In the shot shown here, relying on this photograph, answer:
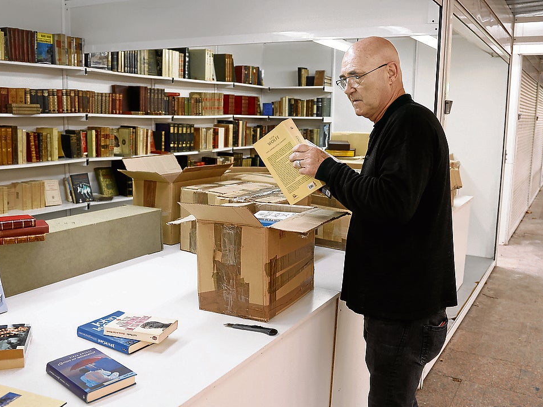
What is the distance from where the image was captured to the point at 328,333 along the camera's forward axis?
2072mm

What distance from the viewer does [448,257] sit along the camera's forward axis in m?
1.69

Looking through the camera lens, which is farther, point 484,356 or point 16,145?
point 16,145

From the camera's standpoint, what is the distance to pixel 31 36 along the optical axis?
4.64m

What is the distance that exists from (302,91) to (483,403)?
18.4 feet

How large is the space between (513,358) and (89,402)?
10.3 feet

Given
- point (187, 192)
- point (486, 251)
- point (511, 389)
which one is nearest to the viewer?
point (187, 192)

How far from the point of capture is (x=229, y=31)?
11.7 ft

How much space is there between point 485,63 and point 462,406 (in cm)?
359

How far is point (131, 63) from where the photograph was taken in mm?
5511

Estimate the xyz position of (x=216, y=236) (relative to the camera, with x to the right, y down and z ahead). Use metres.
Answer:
(-0.19, 0.11, 1.81)

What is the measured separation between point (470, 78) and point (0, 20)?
455 cm

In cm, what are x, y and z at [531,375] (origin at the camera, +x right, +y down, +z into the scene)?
(168, 111, 328)

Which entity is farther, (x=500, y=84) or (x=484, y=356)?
(x=500, y=84)

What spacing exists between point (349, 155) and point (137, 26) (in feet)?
6.62

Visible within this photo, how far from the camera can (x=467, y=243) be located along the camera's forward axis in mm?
5623

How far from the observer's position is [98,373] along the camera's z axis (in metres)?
1.35

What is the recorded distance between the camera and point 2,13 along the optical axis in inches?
183

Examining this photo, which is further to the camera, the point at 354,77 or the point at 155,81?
the point at 155,81

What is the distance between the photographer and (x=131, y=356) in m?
1.50

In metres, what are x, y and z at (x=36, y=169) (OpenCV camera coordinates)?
(-2.25, -0.33, 5.02)

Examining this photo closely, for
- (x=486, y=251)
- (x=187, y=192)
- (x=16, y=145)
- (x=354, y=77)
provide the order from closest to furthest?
(x=354, y=77) < (x=187, y=192) < (x=16, y=145) < (x=486, y=251)

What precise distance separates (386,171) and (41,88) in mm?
4388
